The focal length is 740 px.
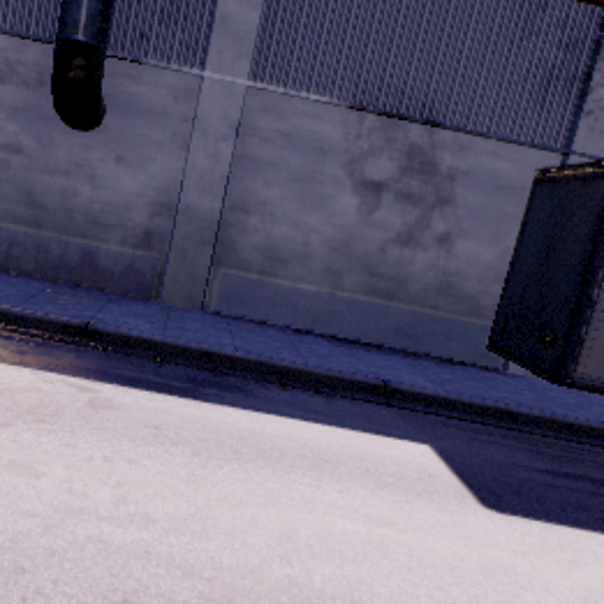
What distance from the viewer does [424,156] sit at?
16854 mm

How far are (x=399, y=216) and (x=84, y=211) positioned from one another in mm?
6912

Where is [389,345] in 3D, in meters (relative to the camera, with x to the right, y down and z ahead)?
(1.88, 1.08, 17.27)

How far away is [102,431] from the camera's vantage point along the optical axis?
7493 mm

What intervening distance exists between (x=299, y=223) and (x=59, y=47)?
6113 mm

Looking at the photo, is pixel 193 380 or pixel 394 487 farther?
pixel 193 380

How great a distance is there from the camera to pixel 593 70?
16956mm

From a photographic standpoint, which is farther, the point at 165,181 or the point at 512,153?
the point at 512,153

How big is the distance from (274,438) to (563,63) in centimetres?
1206

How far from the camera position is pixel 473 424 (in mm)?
12190

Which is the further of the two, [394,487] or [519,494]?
[519,494]

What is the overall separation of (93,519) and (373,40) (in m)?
13.4

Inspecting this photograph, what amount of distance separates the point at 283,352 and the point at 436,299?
5.28 m

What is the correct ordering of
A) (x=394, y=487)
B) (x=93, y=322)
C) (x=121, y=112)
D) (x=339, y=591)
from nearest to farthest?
(x=339, y=591), (x=394, y=487), (x=93, y=322), (x=121, y=112)

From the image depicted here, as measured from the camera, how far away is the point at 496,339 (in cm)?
1210

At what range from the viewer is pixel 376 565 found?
589cm

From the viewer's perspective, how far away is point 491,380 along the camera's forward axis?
15.6m

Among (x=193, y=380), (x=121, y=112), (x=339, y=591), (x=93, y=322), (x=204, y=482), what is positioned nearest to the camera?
(x=339, y=591)

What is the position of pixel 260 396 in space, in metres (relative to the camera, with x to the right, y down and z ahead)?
(-0.66, 1.41, 10.69)

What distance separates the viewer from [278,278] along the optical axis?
16.7m

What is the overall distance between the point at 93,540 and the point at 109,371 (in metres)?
5.22

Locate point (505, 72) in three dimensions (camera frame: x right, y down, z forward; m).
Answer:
(4.16, -4.77, 16.89)

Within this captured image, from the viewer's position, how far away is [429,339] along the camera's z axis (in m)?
17.4
